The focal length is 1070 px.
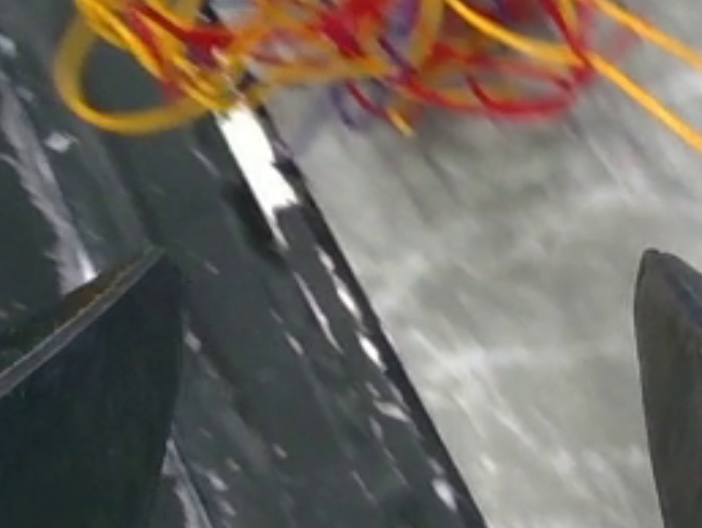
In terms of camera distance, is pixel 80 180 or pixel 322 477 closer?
pixel 322 477

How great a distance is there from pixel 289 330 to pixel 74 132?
84mm

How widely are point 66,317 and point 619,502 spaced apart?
0.519 feet

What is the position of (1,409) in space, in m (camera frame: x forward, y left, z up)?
(0.095, 0.029, -0.012)

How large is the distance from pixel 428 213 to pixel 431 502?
0.223 feet

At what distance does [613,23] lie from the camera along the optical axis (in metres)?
0.237

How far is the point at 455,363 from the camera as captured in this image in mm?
256

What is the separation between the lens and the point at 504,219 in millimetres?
250

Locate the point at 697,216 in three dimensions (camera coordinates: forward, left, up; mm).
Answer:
(231, -77, 10)

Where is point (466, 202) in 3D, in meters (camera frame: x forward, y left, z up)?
(0.254, -0.028, 0.015)

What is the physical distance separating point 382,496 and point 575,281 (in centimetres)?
7.0

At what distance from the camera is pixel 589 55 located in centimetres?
23.2

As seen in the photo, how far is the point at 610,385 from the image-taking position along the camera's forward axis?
0.790 ft

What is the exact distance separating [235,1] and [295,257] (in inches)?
2.70

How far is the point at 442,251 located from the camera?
25.7cm

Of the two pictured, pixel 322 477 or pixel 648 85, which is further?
pixel 322 477

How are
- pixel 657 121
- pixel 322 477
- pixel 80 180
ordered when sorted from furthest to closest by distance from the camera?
1. pixel 80 180
2. pixel 322 477
3. pixel 657 121

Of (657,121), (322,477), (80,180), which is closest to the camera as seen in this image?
(657,121)

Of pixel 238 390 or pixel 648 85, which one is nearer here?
pixel 648 85

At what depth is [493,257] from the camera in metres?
0.252

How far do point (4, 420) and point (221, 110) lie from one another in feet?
0.632

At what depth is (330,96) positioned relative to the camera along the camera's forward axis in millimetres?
269

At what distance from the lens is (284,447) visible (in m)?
0.275
